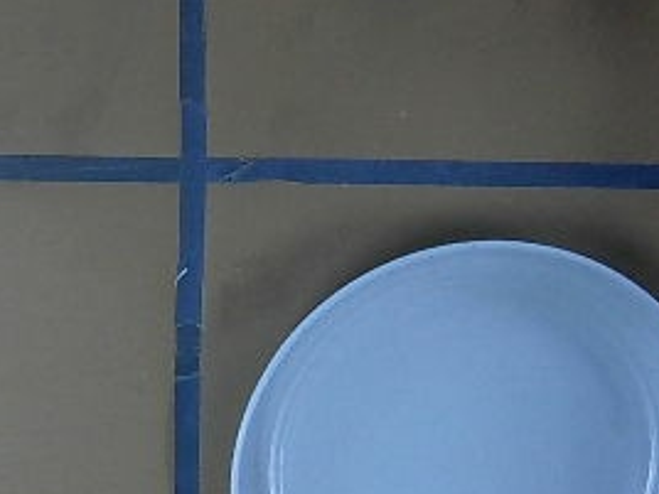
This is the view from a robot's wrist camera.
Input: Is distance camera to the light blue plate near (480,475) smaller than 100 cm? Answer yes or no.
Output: Yes
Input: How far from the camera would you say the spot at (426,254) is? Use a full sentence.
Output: The spot at (426,254) lies at roughly 44.0 cm from the camera.
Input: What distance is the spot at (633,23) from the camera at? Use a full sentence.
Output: Relative to the camera, the spot at (633,23) sits at a depth of 45.8 cm.
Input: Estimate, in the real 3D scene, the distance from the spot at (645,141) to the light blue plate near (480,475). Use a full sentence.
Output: The light blue plate near (480,475) lies at a distance from the spot at (645,141) of about 15.1 cm.
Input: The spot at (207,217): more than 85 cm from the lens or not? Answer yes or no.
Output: No
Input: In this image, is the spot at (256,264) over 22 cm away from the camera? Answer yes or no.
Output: Yes
